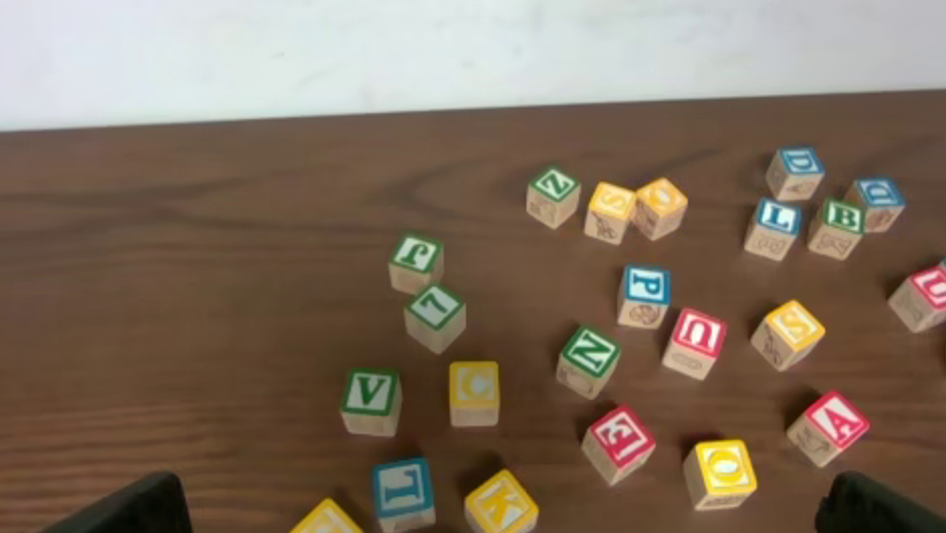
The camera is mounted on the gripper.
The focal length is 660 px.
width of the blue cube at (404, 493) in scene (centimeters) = 3
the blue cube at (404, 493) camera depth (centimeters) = 36
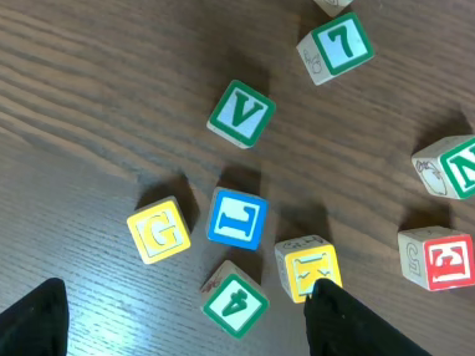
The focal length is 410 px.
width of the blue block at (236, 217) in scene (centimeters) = 3
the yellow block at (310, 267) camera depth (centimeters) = 24
